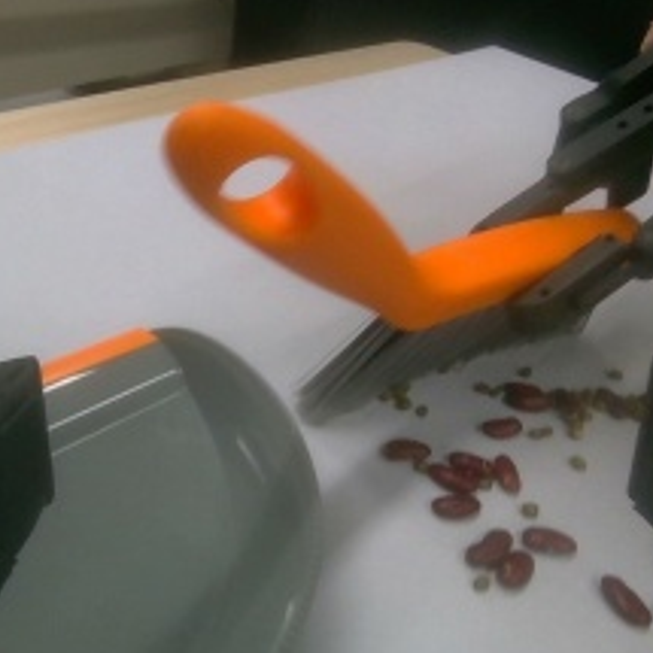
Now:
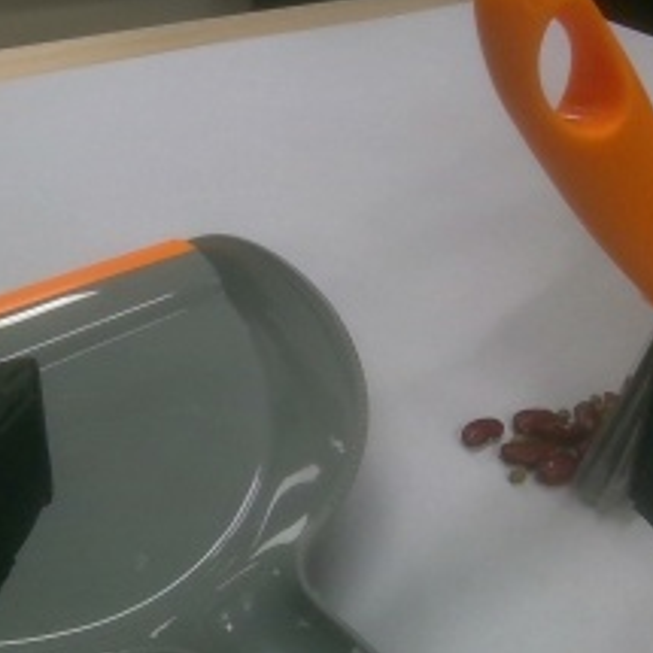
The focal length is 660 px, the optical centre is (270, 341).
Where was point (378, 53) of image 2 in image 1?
[346, 116]
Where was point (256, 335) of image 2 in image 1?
[221, 430]
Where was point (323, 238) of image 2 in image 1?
[290, 319]
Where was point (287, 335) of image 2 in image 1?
[250, 431]
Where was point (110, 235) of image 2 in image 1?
[77, 323]
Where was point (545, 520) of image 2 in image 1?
[506, 622]
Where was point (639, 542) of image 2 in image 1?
[600, 642]
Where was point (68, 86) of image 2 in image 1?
[39, 161]
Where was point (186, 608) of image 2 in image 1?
out of view
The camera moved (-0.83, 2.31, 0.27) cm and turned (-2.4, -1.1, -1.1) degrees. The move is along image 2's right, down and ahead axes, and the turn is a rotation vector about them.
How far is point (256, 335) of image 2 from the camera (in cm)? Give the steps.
Match in image 1: (221, 430)
Lens distortion: small
With the camera's turn undone = (221, 430) rotated by (2.4, 1.1, 1.1) degrees = (233, 401)
Shift in y = 401 - 335 = 66 px
Pixels from centre = 401 - 341 = 60 px
Depth = (focal length * move down - pixels from centre * move ahead) / shift = (660 * 2.31 - 60 * 0.27) / 66 = (1524.6 - 16.2) / 66 = 1508.4 / 66 = 22.9 cm
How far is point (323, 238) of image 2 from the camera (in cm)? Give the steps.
Match in image 1: (290, 319)
Lens distortion: small
With the camera's turn undone = (290, 319) rotated by (2.4, 1.1, 1.1) degrees = (303, 292)
Shift in y = 292 - 238 = 54 px
Pixels from centre = 292 - 341 = -49 px
Depth = (focal length * move down - pixels from centre * move ahead) / shift = (660 * 2.31 - (-49) * 0.27) / 54 = (1524.6 - (-13.23)) / 54 = 1537.83 / 54 = 28.5 cm
